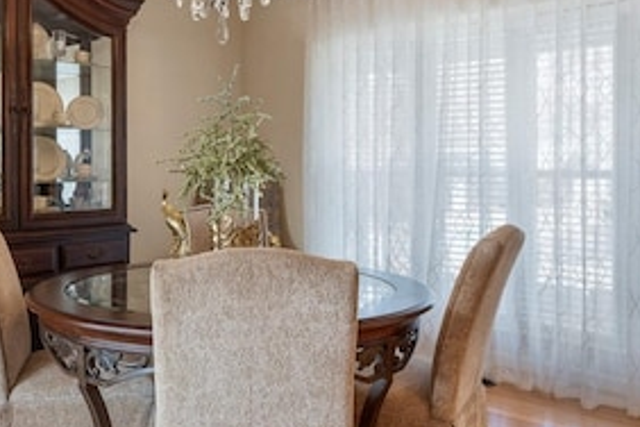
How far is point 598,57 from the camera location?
140 inches

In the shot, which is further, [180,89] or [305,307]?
[180,89]

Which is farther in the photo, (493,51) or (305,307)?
(493,51)

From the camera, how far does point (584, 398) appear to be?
3.69 m

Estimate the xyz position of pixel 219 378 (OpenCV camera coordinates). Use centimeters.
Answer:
(-23, 35, 154)

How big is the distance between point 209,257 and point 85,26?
2.54m

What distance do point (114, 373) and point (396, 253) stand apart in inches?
103

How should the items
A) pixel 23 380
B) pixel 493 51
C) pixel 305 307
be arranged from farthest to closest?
pixel 493 51 → pixel 23 380 → pixel 305 307

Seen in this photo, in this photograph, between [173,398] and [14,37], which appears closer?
[173,398]

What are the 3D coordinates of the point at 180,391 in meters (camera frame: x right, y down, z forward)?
(-0.31, 0.38, 1.55)

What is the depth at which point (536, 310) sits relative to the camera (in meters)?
3.84

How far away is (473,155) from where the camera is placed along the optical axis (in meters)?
3.98

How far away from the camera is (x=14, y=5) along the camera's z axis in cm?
317

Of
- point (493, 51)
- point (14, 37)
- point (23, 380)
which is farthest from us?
point (493, 51)

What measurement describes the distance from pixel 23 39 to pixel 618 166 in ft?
9.63

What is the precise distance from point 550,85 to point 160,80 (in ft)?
7.88

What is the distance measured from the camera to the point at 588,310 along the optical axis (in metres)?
3.70

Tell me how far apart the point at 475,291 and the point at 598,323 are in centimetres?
180

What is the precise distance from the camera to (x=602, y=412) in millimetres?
3653

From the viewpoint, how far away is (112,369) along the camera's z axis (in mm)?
1891

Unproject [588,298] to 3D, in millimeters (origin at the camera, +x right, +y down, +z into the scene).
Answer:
(1304, 401, 3701)

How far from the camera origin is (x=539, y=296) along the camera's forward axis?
3831 millimetres

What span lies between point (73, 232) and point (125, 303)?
161 cm
